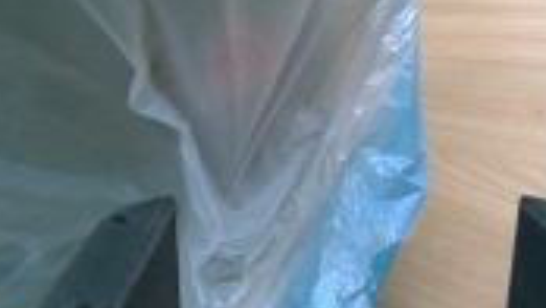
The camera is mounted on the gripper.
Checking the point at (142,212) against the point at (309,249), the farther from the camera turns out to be the point at (309,249).
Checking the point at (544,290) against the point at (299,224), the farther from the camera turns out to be the point at (299,224).
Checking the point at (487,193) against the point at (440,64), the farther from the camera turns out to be the point at (440,64).
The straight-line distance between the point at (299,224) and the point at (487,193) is 5.1 inches.
